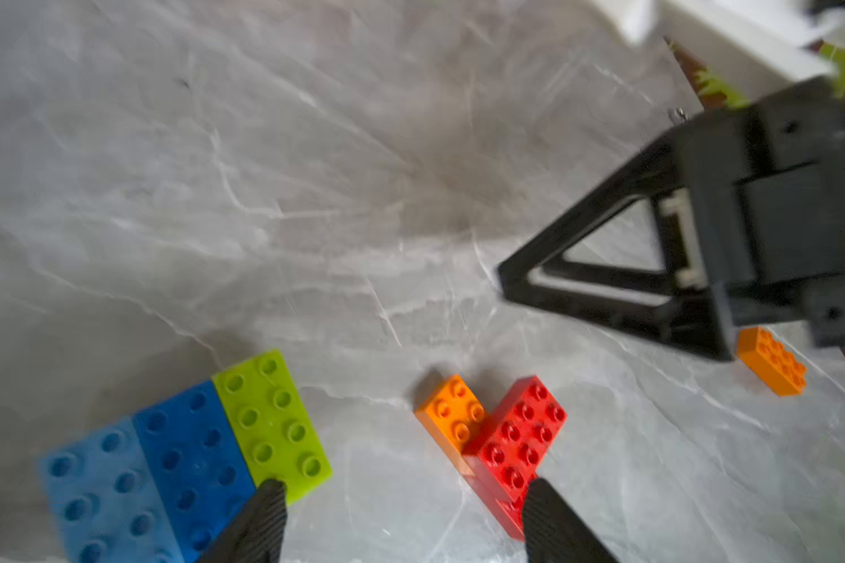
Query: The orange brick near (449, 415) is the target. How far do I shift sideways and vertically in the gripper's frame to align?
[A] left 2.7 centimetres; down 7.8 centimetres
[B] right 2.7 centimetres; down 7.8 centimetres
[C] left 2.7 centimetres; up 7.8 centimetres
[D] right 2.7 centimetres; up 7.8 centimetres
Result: [B] right 2.7 centimetres; down 7.8 centimetres
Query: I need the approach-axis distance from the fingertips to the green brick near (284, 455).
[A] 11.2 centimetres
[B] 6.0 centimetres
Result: [B] 6.0 centimetres
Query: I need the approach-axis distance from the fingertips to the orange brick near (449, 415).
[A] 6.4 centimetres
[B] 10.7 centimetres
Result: [B] 10.7 centimetres
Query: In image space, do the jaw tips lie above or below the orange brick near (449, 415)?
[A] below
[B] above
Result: [A] below
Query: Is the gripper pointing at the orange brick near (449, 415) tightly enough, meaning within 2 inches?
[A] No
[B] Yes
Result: [A] No
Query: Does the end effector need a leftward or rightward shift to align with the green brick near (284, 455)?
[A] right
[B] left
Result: [B] left
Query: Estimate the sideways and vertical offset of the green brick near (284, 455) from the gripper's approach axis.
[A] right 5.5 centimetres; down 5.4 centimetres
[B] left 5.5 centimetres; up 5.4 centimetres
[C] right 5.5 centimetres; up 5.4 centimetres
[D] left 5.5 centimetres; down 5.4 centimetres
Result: [D] left 5.5 centimetres; down 5.4 centimetres
